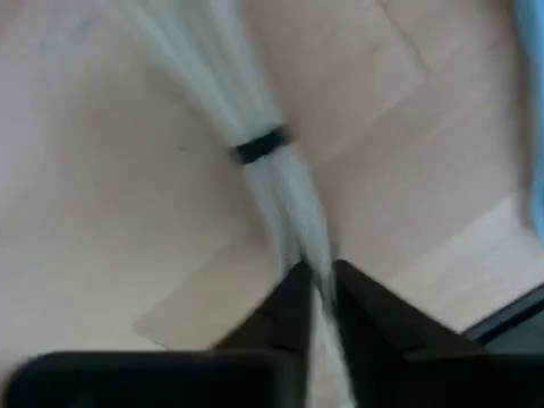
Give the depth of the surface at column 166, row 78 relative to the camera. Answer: Roughly 7.9 cm.
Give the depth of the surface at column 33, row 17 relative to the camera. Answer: Roughly 7.0 cm.
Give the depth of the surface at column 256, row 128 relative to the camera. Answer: Roughly 8.5 cm.
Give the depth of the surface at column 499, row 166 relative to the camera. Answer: Roughly 9.0 cm.
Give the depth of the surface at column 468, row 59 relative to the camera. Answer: Roughly 7.7 cm.
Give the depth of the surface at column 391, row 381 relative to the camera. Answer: Roughly 6.1 cm.
